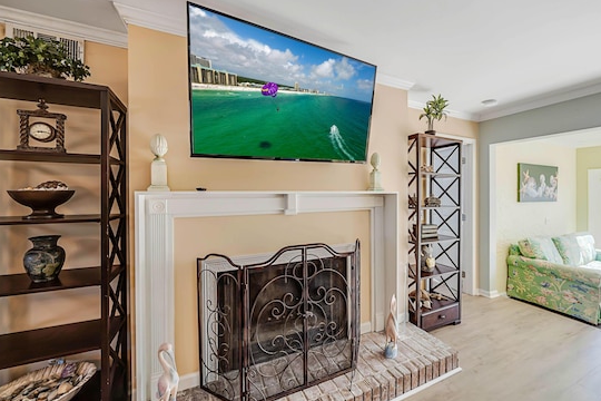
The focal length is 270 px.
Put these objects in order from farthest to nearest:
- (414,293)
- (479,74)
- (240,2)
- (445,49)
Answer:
(414,293), (479,74), (445,49), (240,2)

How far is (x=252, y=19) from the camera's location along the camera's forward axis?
1.76 meters

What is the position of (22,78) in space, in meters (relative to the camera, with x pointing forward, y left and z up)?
(1.37, 1.30, 0.58)

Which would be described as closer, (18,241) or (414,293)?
(18,241)

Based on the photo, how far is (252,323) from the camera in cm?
205

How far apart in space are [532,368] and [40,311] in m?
3.60

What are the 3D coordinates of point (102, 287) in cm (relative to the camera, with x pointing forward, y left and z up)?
(147, 99, -44)

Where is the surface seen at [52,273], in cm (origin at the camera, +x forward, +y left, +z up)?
(157, 132, -39)

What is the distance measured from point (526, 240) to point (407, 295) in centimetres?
227

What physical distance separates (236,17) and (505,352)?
3453 millimetres

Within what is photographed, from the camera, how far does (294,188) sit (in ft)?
6.92

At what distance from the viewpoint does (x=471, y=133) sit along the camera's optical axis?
3.55m

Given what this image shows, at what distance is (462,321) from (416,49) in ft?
9.32

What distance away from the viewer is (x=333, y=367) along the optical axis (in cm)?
196

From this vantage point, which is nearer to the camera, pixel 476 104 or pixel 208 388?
pixel 208 388

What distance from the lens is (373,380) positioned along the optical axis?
1860 mm

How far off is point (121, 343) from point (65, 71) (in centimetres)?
161

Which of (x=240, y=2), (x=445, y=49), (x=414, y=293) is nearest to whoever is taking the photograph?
(x=240, y=2)

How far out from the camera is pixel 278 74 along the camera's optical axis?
180 centimetres

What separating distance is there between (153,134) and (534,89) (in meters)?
3.56

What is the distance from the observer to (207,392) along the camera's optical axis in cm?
184

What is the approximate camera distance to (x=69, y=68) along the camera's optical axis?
154cm

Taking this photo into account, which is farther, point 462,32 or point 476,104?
point 476,104
